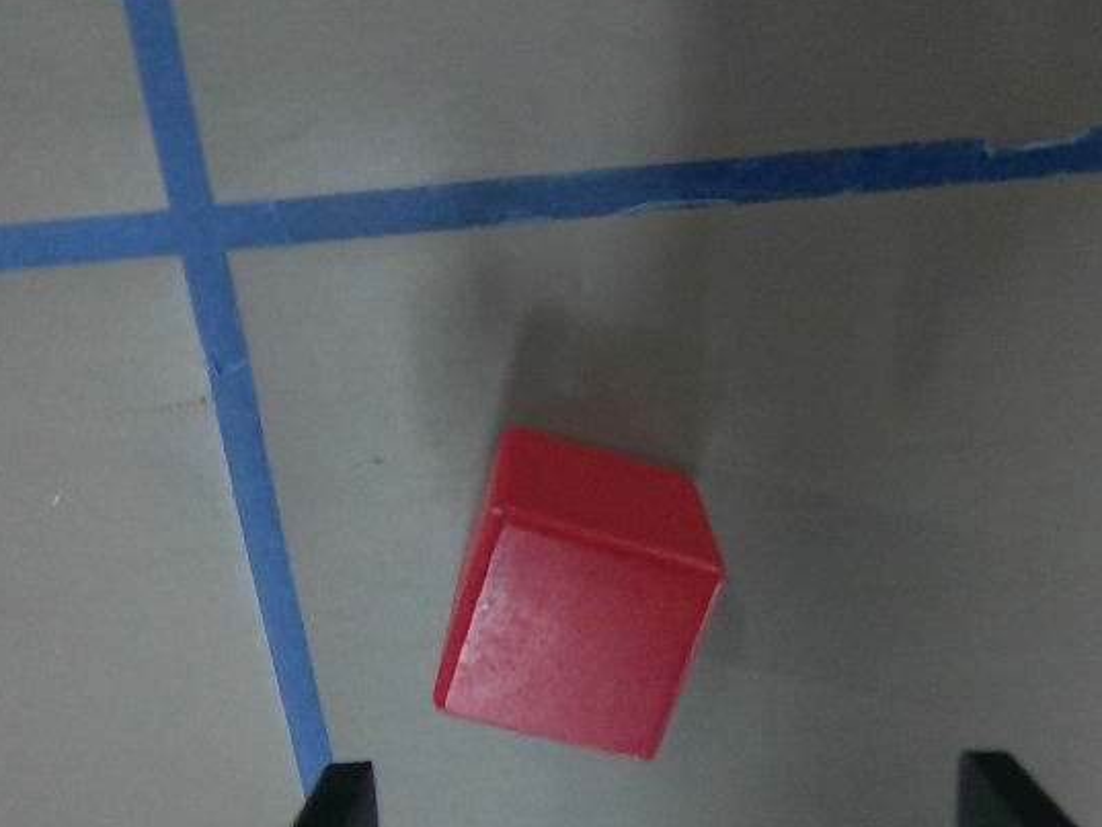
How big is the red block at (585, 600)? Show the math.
True size: about 6.4 cm
Endpoints: (546, 735), (627, 459)
Size in the image = sqrt((627 - 546)^2 + (735 - 459)^2) = 288 px
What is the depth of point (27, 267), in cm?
21.9
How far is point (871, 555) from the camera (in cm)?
25.2
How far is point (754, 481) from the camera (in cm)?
24.4
